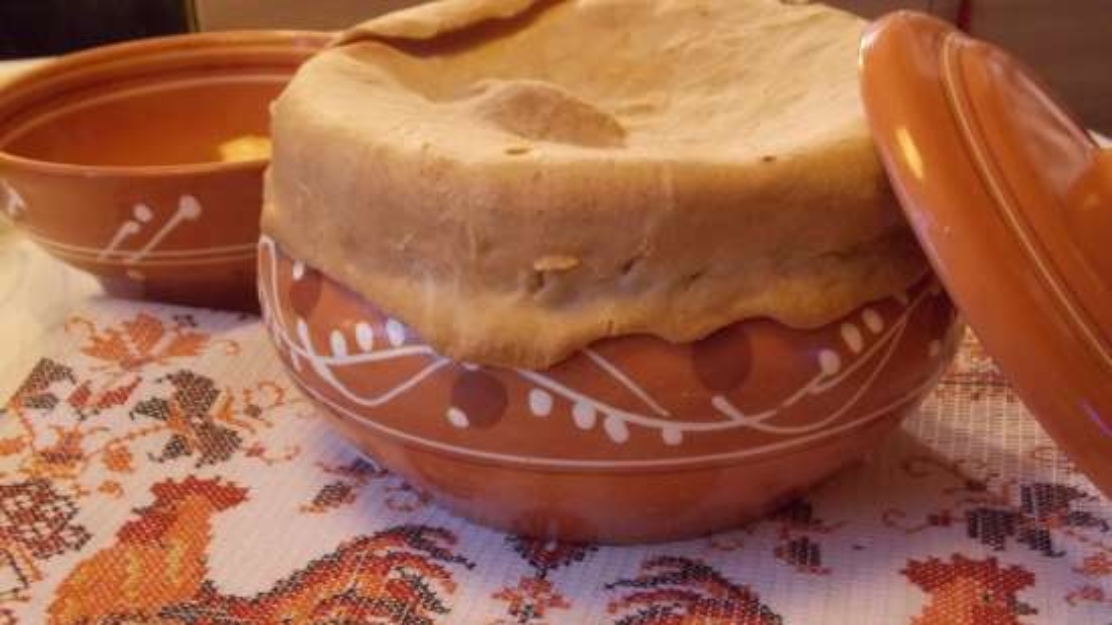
| measured depth of the painted clay bowl at 611,407 | 61.7 centimeters |
| the spot at pixel 47,397 z distance from camera | 77.7 centimeters |
| shallower of the spot at pixel 221,516 and the spot at pixel 1098,395 | the spot at pixel 1098,395 |
| distance camera to the spot at pixel 342,361 | 65.0 centimeters |
